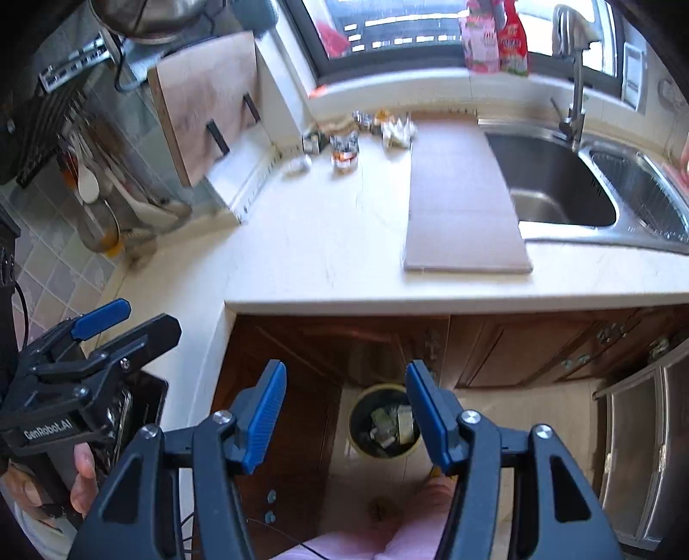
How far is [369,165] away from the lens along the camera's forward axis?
47.5cm

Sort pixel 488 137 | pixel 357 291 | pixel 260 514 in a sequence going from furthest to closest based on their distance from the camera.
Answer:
pixel 488 137 → pixel 260 514 → pixel 357 291

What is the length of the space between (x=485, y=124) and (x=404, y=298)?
1.718ft

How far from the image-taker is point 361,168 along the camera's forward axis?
1.564 feet

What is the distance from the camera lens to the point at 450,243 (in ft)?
1.030

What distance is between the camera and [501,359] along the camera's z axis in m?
0.503

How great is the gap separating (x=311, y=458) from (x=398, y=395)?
1.143 feet

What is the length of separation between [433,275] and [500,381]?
589 millimetres

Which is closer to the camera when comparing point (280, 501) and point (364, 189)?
point (364, 189)

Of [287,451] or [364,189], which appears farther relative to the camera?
[287,451]

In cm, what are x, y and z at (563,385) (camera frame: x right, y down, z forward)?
(86.4, 35.4, 73.1)

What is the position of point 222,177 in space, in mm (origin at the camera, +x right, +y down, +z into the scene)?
(-247, -238, 451)

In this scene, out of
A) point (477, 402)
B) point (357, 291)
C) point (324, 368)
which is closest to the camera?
point (357, 291)

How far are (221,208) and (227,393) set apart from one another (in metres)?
0.362

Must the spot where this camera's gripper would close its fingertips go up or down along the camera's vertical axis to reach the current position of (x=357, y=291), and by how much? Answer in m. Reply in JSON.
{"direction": "up", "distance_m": 0.041}

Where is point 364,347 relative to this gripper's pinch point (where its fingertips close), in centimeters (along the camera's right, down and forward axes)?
(3.5, 6.3, 37.2)

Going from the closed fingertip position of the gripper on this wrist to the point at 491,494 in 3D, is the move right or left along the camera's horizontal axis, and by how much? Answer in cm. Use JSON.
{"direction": "right", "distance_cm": 3.5}

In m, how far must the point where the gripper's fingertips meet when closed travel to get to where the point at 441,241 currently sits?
0.251

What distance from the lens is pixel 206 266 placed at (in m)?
0.466

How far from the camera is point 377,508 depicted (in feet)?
2.318

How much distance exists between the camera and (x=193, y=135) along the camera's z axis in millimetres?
306

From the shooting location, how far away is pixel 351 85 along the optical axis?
53.6 cm

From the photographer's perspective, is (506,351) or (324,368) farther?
(324,368)

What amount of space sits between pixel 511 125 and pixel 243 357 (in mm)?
807

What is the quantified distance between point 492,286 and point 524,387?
2.458 feet

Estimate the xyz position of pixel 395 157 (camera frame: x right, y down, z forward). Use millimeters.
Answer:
(98, -273, 466)

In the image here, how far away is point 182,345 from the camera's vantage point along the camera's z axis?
1.240 feet
